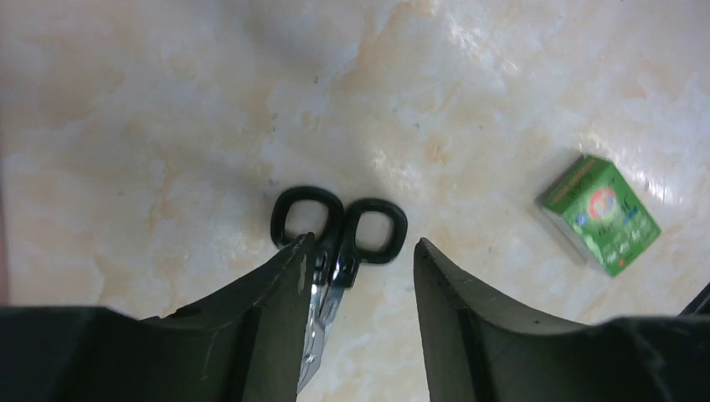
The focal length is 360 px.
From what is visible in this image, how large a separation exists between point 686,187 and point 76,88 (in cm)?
29.4

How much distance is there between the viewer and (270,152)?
0.499 ft

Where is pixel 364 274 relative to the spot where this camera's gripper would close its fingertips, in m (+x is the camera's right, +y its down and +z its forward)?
(0.002, 0.017, 0.031)

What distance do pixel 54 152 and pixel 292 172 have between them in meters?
0.091

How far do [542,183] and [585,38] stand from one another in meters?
0.067

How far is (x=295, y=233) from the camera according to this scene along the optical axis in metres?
0.166

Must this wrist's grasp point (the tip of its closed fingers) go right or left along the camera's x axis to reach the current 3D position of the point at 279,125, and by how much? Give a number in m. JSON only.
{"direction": "left", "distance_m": 0.034}

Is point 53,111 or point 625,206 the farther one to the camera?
point 625,206

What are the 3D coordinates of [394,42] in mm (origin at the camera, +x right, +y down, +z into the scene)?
(14, -64, 146)

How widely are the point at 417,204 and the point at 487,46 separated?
0.246 feet

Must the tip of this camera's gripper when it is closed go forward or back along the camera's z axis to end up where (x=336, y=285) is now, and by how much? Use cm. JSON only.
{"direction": "forward", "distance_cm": 2.7}

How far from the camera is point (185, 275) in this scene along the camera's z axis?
6.46 inches

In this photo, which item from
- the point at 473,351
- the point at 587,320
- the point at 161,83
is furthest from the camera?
the point at 587,320

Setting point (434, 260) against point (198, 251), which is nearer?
point (434, 260)

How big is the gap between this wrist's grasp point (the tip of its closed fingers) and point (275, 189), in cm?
4.5

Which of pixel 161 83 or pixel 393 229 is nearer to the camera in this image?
pixel 161 83

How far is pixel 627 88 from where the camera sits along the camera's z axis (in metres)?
0.171

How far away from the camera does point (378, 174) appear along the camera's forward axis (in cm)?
16.4

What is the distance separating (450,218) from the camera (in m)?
0.178

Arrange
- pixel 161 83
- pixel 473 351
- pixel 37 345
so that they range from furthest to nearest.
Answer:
pixel 161 83
pixel 473 351
pixel 37 345

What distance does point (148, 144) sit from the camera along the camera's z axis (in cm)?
14.3

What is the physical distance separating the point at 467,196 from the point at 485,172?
0.014 meters

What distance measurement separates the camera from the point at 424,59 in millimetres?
150

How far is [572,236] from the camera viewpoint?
18.0cm

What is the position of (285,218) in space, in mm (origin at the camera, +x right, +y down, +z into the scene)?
(-34, 8, 161)

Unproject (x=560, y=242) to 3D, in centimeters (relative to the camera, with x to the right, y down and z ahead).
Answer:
(10.8, 2.2, 19.5)

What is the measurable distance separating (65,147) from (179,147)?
0.041m
